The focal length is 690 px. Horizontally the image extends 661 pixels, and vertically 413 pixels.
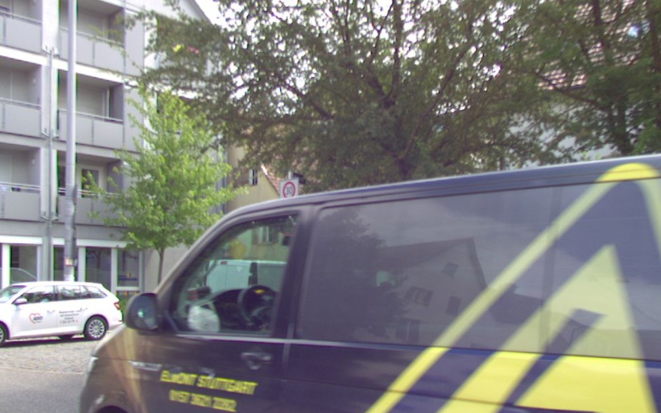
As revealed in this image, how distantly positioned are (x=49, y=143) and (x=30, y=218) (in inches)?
110

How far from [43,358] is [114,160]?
14286 mm

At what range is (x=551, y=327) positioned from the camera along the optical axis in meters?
2.23

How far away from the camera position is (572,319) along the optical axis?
7.20ft

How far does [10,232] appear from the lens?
77.0ft

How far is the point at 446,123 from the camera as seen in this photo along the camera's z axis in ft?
31.9

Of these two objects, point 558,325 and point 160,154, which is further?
point 160,154

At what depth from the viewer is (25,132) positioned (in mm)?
24033

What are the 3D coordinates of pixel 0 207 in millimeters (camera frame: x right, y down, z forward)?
(-11089, 44, 23197)

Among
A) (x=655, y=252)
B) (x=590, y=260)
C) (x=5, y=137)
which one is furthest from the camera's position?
(x=5, y=137)

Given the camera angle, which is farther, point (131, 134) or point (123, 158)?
point (131, 134)

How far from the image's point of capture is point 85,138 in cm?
2561

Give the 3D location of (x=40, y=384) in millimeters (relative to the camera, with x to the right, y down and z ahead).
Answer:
(-4331, 2592, 10076)

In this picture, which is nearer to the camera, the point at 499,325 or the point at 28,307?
the point at 499,325

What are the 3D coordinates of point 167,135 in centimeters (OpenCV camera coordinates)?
(-584, -245, 2503)

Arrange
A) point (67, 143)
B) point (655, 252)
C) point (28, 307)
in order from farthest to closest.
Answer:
point (67, 143)
point (28, 307)
point (655, 252)

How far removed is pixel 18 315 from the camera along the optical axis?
1522 centimetres

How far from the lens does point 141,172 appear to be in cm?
2396

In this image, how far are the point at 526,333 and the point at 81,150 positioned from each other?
25333 mm

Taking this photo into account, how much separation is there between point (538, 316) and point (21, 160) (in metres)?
25.9

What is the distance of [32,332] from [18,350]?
1.61 feet

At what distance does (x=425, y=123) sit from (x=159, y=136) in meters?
17.6

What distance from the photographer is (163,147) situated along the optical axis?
24622mm
